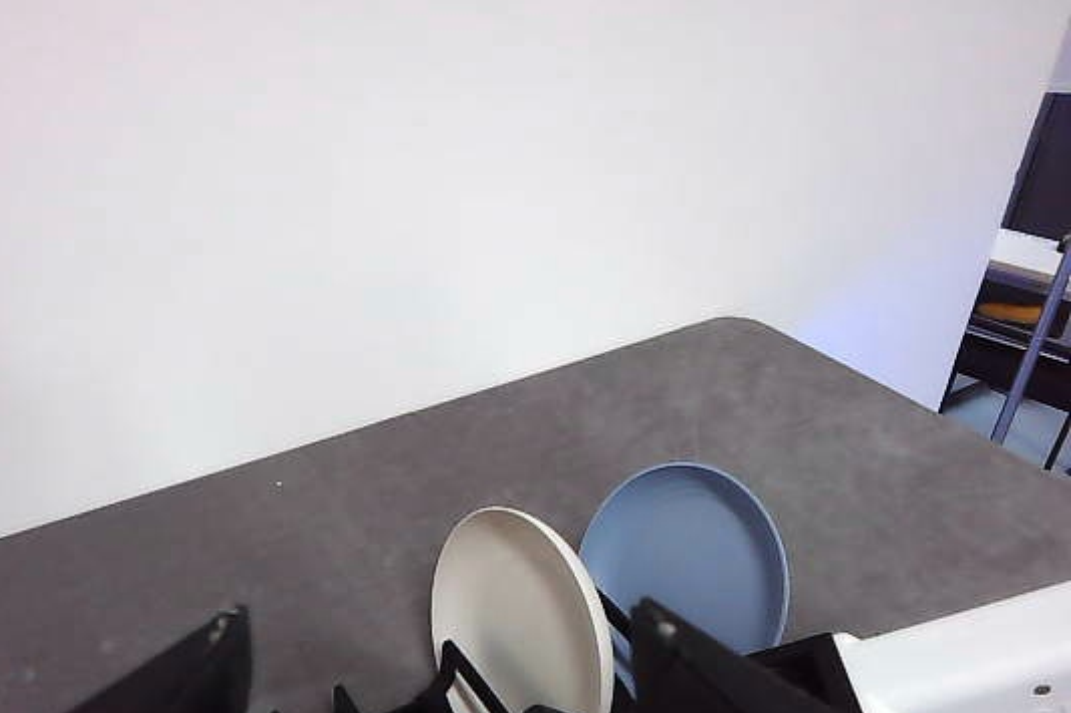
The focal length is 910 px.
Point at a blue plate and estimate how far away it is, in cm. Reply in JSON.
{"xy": [690, 557], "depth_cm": 73.3}
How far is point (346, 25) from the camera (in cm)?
82.5
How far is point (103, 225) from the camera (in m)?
0.81
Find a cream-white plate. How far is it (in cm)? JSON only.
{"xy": [519, 617], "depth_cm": 68.5}
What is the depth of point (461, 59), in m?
0.90
